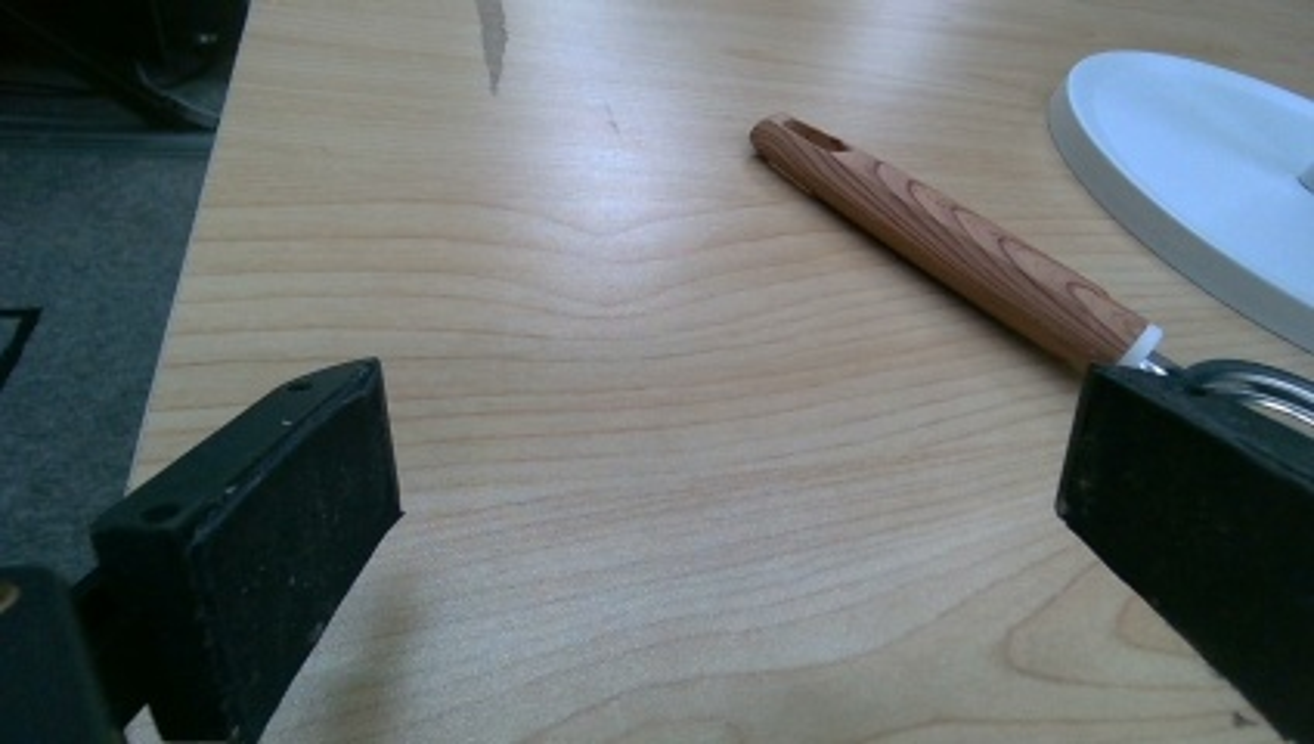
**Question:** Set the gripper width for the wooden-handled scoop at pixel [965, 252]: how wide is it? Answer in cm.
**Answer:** 2

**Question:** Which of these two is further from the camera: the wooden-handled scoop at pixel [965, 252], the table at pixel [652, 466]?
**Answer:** wooden-handled scoop

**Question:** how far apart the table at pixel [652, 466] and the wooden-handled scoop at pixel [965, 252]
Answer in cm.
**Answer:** 11

